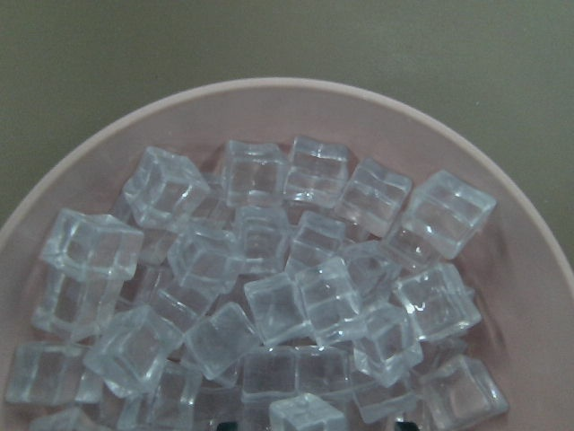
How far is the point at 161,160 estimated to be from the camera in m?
0.151

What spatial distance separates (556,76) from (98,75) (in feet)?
0.928

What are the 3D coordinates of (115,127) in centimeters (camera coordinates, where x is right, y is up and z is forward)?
(-5.6, 3.0, 13.7)

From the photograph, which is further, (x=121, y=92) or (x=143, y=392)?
(x=121, y=92)

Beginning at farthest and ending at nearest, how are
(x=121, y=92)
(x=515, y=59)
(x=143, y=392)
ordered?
1. (x=515, y=59)
2. (x=121, y=92)
3. (x=143, y=392)

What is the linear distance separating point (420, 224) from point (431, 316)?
0.116ft

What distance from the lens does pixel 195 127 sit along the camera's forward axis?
151mm

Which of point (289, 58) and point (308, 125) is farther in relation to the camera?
point (289, 58)

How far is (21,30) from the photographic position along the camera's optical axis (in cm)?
24.7

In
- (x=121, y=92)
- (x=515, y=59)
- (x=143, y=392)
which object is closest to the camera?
(x=143, y=392)

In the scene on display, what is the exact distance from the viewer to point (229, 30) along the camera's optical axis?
256mm

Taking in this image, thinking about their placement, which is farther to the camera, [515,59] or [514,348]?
[515,59]

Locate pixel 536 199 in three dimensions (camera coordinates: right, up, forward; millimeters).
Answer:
(147, 11, 246)

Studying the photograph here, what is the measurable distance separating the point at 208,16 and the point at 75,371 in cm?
21.1

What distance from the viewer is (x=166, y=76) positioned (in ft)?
0.810

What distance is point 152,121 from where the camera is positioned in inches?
5.57

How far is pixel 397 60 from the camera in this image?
0.259 m

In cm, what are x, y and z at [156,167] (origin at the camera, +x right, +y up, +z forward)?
(-4.7, 1.8, 15.1)

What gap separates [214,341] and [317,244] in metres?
0.057

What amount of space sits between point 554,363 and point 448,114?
0.155 metres

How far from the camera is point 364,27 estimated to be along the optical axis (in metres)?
0.262

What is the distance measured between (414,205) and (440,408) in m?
0.083

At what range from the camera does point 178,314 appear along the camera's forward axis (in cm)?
16.3
